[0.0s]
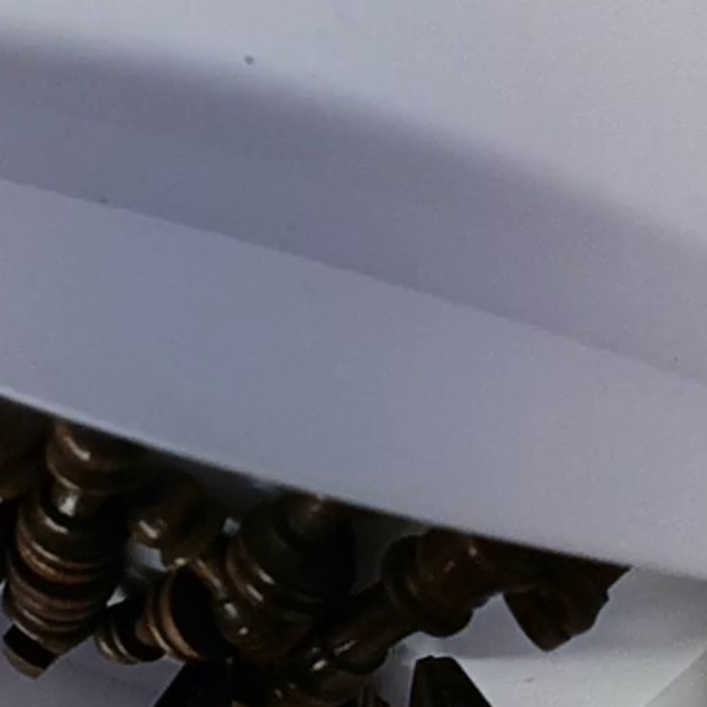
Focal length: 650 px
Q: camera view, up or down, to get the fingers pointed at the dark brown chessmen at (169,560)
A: up
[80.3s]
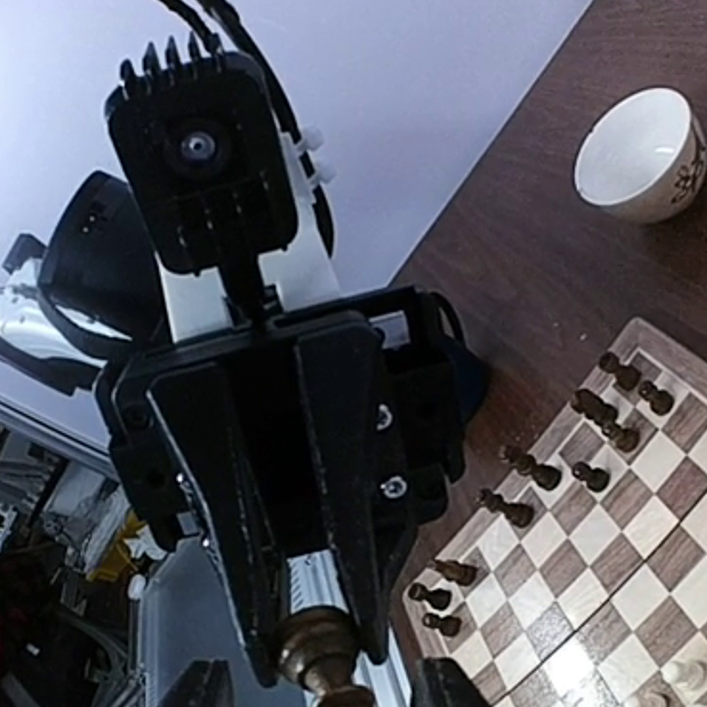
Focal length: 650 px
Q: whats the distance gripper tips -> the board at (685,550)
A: 30.8 cm
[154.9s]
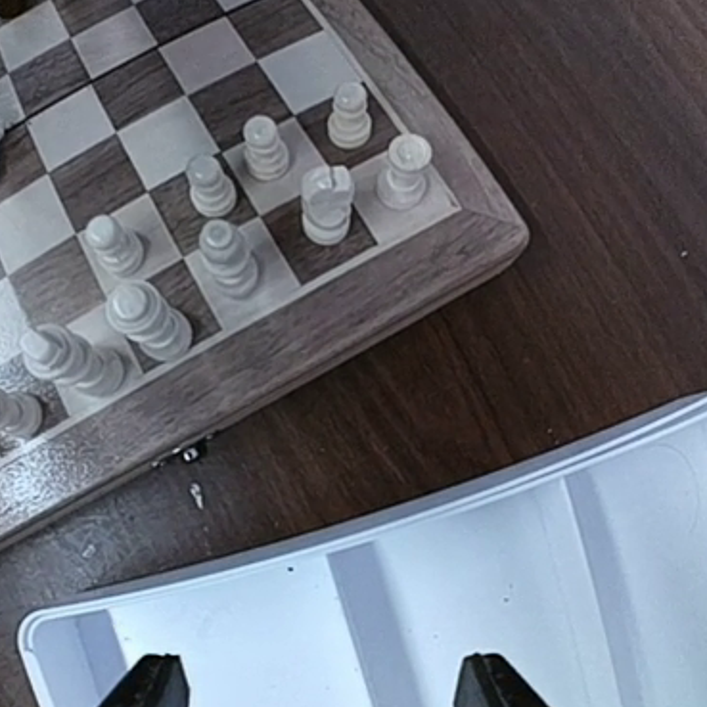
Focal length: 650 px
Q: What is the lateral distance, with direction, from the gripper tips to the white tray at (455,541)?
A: right by 5.0 cm
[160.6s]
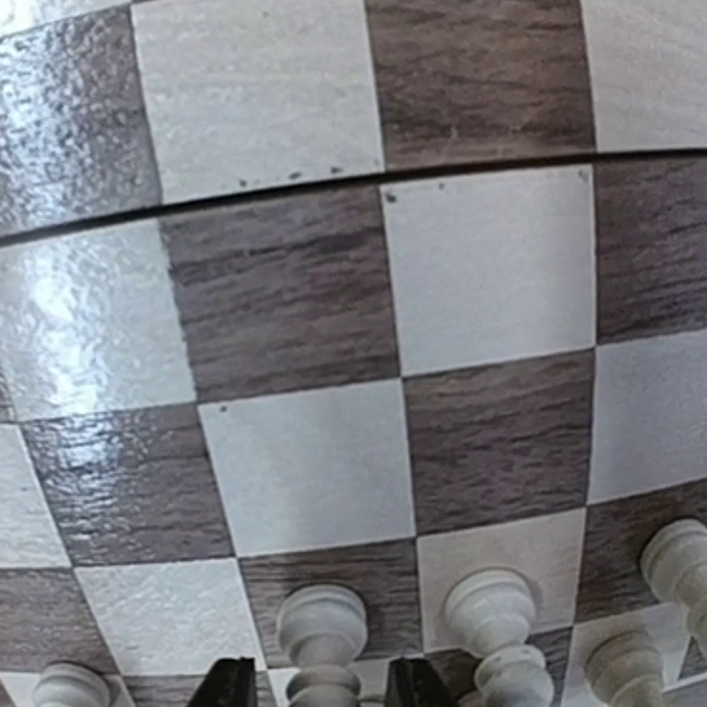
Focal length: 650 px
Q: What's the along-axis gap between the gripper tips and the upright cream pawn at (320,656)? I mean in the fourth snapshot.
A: 0.6 cm
